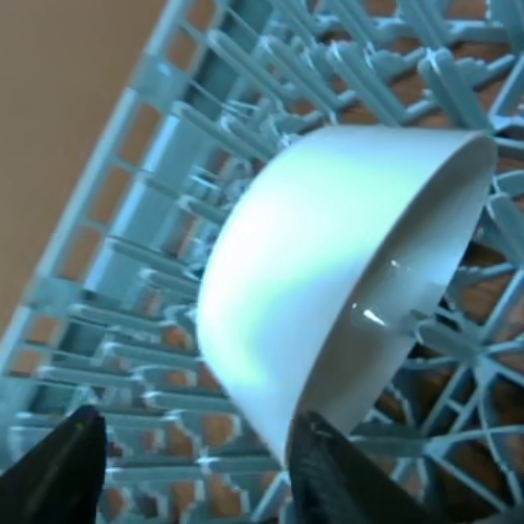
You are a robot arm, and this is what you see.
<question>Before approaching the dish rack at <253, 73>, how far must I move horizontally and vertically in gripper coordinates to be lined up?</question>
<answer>Right by 4.0 centimeters, up by 4.5 centimeters.</answer>
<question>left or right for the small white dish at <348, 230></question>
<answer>Right.</answer>
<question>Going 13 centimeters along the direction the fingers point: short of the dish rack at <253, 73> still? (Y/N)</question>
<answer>Y.</answer>
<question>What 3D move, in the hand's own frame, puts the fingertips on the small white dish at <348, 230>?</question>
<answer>Right by 3.6 centimeters, up by 3.0 centimeters, forward by 3.4 centimeters.</answer>
